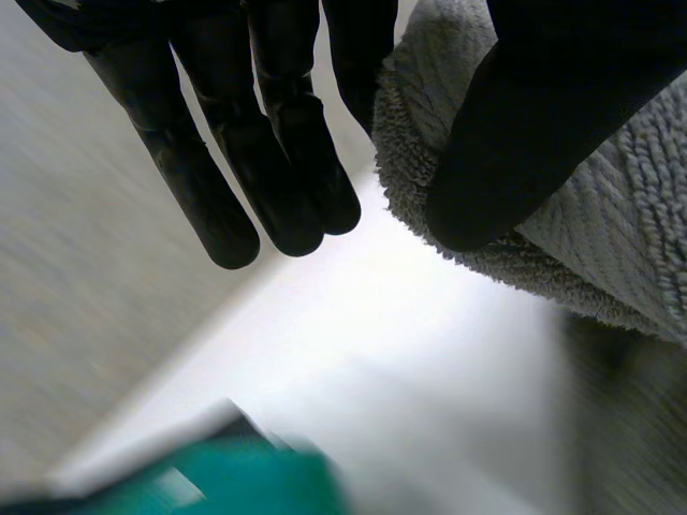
the green cloth at (x=242, y=483) distance from viewpoint (m): 0.224
depth to the point at (x=127, y=295) (m): 0.562
front-most of the point at (x=2, y=159), the point at (x=322, y=461): point at (x=322, y=461)
viewer distance to the point at (x=651, y=474) (m): 0.176
the point at (x=108, y=279) z distance from camera (m): 0.549
estimated depth of the point at (x=642, y=436) (m): 0.188
the point at (x=73, y=425) depth (from camera) (m): 0.542
the point at (x=642, y=436) / the green cloth at (x=242, y=483) distance (m): 0.197
